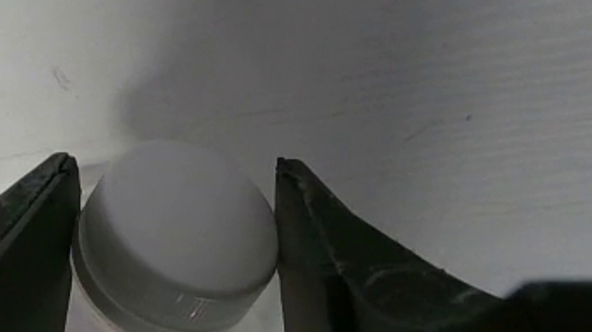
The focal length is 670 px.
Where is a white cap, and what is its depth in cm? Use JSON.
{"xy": [175, 245], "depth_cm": 12.6}
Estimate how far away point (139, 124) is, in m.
0.174
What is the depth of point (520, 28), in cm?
13.2
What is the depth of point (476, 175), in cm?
15.4
